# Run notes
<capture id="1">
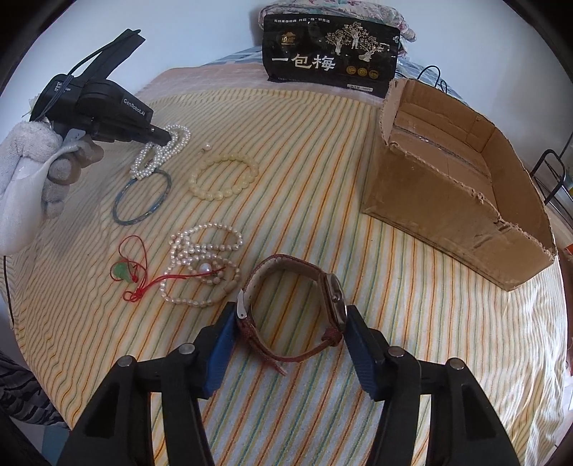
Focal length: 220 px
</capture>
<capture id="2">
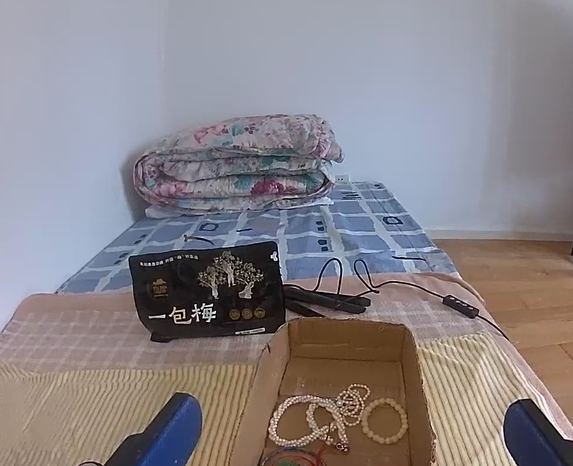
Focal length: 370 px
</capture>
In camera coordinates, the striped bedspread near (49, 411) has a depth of 0.39 m.
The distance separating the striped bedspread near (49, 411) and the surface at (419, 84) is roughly 1.77 m.
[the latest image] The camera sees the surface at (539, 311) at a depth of 1.08 m.
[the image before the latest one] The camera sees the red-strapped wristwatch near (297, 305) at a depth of 0.12 m.
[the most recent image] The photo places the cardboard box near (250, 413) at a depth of 0.33 m.
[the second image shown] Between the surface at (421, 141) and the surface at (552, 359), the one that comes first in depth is the surface at (552, 359).
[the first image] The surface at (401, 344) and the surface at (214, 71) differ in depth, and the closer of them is the surface at (401, 344).
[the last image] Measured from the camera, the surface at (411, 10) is 1.43 m away.
